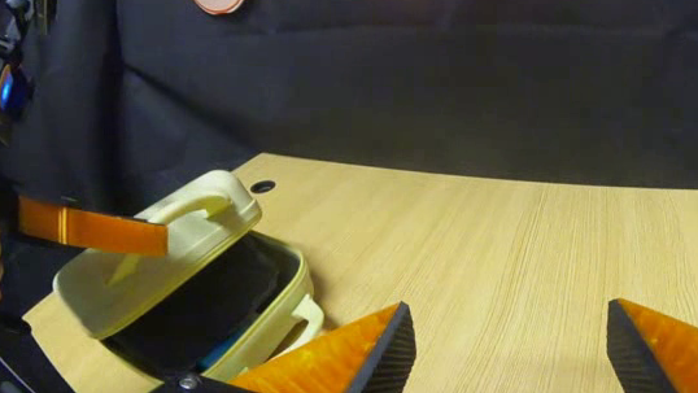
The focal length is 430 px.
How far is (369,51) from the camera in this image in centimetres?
60.8

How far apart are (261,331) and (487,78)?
0.468 meters

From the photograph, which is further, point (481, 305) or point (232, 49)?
point (232, 49)

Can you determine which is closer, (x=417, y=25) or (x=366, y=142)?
(x=417, y=25)

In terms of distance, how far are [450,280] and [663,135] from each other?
14.76 inches

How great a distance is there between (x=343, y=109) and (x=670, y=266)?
1.924 feet

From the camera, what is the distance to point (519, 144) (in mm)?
587

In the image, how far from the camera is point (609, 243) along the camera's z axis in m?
0.473

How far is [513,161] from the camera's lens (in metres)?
0.614

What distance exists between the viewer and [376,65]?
0.619 metres

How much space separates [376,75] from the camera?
633 millimetres

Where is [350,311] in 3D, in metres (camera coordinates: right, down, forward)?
(-0.006, 0.160, 0.501)

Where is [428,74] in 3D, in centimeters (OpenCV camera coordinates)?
(11.3, -20.3, 58.2)

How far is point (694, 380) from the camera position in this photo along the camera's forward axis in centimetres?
7.2

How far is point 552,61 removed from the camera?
466 mm

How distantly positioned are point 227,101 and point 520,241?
682 millimetres

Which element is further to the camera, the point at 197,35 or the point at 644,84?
the point at 197,35

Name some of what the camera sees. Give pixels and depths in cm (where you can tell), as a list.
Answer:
- light wooden table [523,300]: 44.3 cm
- small pale yellow-green hard-shell suitcase [186,275]
